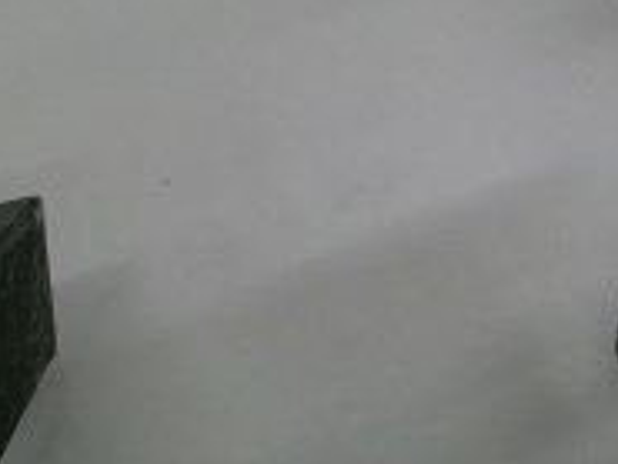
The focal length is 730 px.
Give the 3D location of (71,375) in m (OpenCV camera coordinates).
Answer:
(-0.036, 0.021, 0.106)

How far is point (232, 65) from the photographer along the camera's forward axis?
12.4cm

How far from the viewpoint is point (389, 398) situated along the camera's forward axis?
11.0 centimetres

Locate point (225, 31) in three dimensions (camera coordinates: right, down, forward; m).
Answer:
(-0.015, -0.035, 0.126)

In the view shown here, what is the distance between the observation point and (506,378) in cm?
11.2

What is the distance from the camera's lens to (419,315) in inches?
4.48

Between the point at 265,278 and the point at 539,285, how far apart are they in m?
0.043

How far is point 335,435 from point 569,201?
0.178ft

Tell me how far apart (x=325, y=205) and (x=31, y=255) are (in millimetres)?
49

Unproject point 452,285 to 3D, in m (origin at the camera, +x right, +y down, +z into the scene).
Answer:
(0.022, 0.008, 0.116)

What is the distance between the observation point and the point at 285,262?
11.5 centimetres

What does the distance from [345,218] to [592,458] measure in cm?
5.1

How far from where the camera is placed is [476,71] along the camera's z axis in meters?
0.128

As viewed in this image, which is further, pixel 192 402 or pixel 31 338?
pixel 192 402

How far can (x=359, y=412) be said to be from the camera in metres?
0.109

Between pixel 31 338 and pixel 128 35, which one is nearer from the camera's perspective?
pixel 31 338

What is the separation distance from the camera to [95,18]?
0.125 meters

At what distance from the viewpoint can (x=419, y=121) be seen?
0.407ft

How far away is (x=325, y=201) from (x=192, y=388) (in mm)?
36
